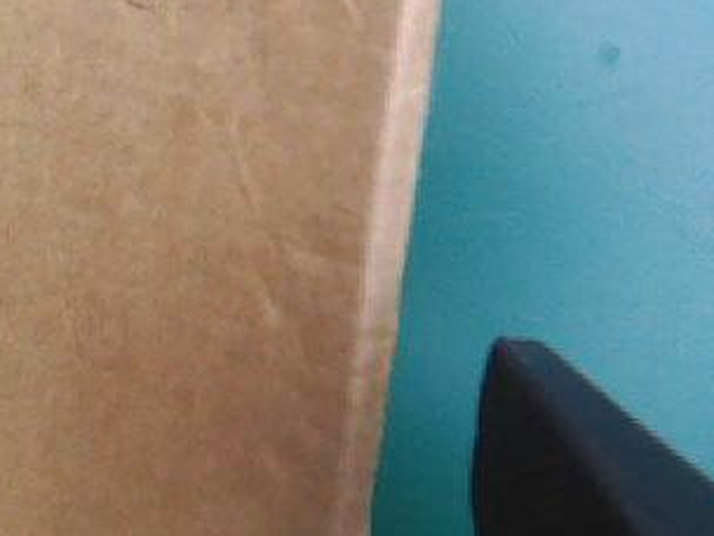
depth of the surface at (x=475, y=325)
I need it in mm. -> around 242 mm
depth of the surface at (x=557, y=250)
I need it in mm. -> around 237 mm
depth of the surface at (x=447, y=440)
I need it in mm. -> around 248 mm
depth of the surface at (x=513, y=81)
I need it in mm. -> around 230 mm
depth of the surface at (x=463, y=52)
I need it in mm. -> around 229 mm
depth of the surface at (x=616, y=396)
I need it in mm. -> around 243 mm
